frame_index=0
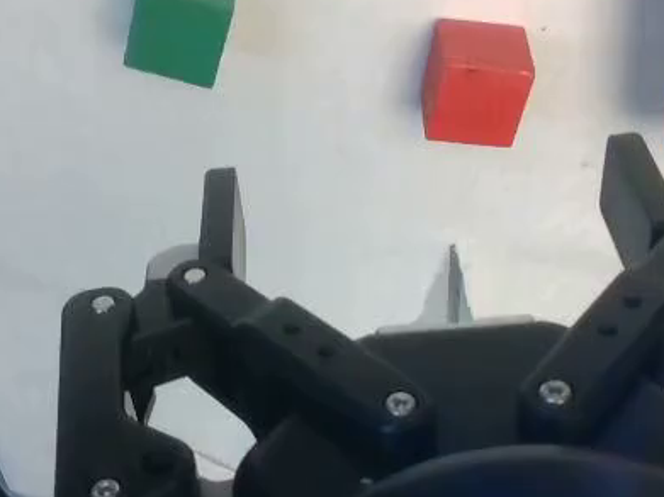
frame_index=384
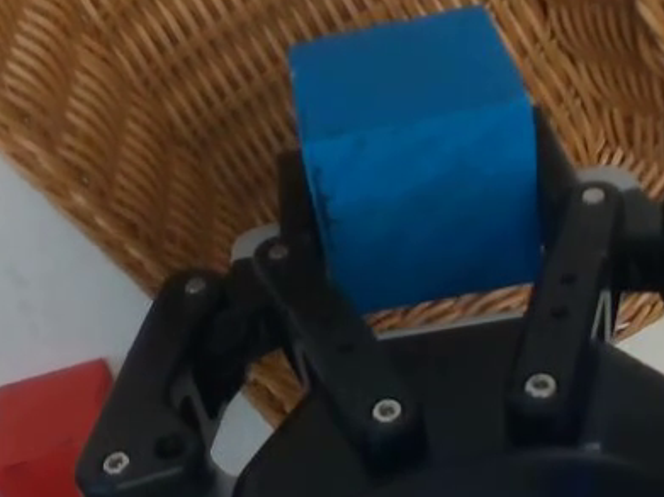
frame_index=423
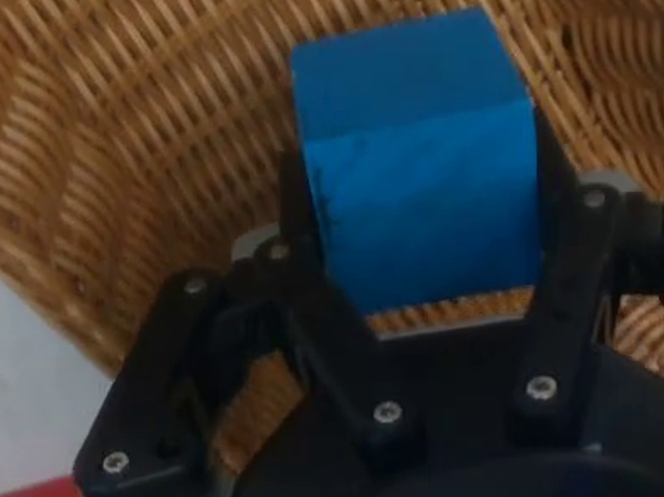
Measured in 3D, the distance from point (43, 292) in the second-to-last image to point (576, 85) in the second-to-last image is 220 millimetres.
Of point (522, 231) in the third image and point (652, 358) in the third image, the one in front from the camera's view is point (522, 231) in the third image.
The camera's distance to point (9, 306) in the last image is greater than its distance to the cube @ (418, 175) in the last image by 151 millimetres.
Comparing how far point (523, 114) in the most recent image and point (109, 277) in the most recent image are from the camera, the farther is point (109, 277) in the most recent image.
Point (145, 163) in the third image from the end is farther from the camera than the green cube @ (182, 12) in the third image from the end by 126 millimetres.
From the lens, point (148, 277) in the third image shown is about 302 millimetres away.
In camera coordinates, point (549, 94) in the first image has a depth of 627 millimetres.
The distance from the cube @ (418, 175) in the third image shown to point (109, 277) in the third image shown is 123 millimetres.
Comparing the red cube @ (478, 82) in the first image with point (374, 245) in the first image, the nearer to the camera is the red cube @ (478, 82) in the first image.
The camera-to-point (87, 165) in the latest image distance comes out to 295 millimetres.
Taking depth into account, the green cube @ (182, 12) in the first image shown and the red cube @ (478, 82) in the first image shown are 159 millimetres apart.
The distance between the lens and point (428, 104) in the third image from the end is 591 millimetres.
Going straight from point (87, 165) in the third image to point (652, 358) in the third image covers 192 millimetres.
